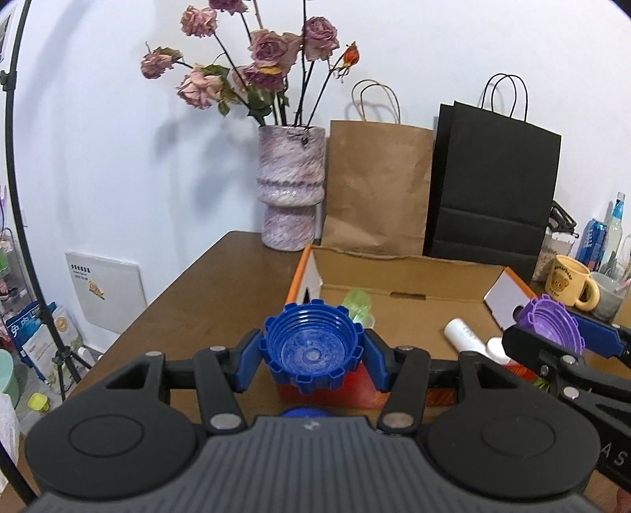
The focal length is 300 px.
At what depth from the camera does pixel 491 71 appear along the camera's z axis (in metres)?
0.447

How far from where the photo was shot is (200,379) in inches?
3.11

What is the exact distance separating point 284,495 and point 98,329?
52.56 inches

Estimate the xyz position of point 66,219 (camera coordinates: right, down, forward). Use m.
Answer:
(-0.896, -0.157, 0.779)

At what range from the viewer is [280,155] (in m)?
0.483

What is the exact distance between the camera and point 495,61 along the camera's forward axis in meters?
0.434

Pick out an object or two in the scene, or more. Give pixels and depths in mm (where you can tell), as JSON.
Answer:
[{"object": "wooden table", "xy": [221, 292], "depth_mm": 425}, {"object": "purple cap", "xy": [550, 326], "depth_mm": 135}, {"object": "yellow mug", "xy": [570, 280]}, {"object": "white tube", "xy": [463, 336], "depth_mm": 317}, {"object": "red cardboard box", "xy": [394, 276], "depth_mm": 437}, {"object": "green bottle", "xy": [357, 304], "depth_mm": 311}]

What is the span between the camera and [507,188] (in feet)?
1.487

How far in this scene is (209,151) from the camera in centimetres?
62.5

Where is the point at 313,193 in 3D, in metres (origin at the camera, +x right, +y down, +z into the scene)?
(0.000, -0.127, 0.531)

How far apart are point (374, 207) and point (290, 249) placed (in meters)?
0.182

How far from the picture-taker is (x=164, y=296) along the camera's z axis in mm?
400

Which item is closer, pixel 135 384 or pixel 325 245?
pixel 135 384

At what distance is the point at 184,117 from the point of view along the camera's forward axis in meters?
0.595

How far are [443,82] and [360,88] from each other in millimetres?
179

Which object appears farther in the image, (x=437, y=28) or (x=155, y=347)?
(x=437, y=28)

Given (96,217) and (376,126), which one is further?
(96,217)

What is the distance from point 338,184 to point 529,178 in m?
0.386
